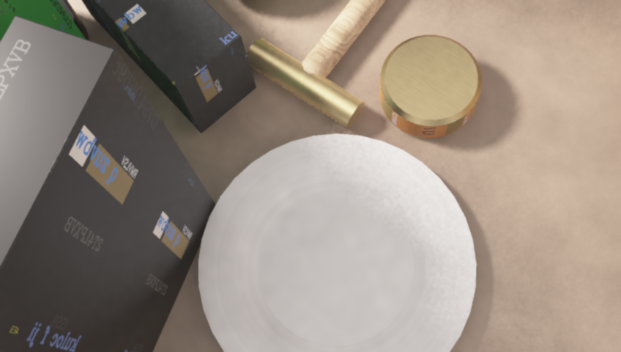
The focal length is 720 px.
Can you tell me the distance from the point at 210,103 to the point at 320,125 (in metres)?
0.10

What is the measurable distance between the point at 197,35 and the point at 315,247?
195 millimetres

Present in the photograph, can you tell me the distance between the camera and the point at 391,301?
1.896 ft

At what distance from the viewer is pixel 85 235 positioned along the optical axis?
1.286ft

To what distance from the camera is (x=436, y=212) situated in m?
0.59

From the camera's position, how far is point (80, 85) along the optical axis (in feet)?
1.14

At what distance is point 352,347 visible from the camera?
56.8 cm

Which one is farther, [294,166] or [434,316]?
[294,166]

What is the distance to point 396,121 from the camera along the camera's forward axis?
615mm

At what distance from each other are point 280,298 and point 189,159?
0.483ft

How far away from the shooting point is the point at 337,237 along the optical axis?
59.7 centimetres

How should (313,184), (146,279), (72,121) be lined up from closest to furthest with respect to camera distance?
(72,121)
(146,279)
(313,184)

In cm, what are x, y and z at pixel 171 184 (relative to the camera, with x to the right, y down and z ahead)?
(-9.4, 0.6, 49.2)

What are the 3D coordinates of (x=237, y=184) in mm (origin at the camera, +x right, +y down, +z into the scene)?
(-61, 7, 606)

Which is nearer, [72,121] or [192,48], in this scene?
[72,121]

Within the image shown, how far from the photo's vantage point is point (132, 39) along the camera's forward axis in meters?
0.57

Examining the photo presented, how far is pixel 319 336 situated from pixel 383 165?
0.15m

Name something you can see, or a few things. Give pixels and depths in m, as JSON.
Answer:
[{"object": "hammer", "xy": [319, 64], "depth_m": 0.626}, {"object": "can", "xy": [430, 86], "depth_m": 0.602}, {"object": "plate", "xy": [337, 253], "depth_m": 0.593}]
